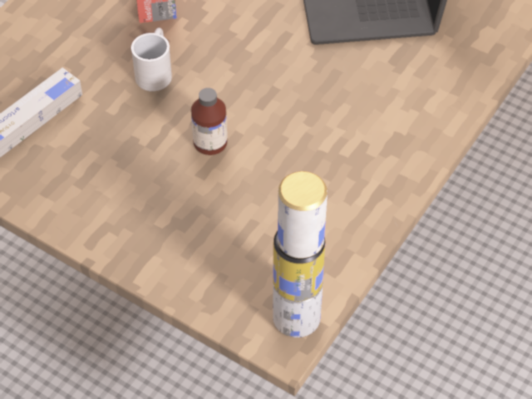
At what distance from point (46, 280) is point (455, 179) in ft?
3.10

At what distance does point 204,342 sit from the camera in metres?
1.97

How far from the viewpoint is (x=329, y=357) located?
261.8 centimetres

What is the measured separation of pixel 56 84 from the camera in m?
2.21

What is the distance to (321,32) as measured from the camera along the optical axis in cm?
231.7

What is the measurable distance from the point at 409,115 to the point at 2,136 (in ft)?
2.30

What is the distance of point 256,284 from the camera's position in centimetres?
201.1

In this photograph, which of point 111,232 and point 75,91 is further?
point 75,91

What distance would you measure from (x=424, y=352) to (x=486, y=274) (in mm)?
242

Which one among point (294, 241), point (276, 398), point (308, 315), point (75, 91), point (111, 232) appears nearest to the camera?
point (294, 241)

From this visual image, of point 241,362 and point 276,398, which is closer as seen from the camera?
point 241,362

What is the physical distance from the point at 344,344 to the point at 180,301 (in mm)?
724

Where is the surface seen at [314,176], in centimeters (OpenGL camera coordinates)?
(6.6, 3.1, -170.8)

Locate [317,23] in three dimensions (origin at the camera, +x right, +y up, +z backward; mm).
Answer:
(94, 324, -2330)

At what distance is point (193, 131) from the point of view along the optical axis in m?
2.14

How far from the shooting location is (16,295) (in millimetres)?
2706

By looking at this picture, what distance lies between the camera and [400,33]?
2315mm
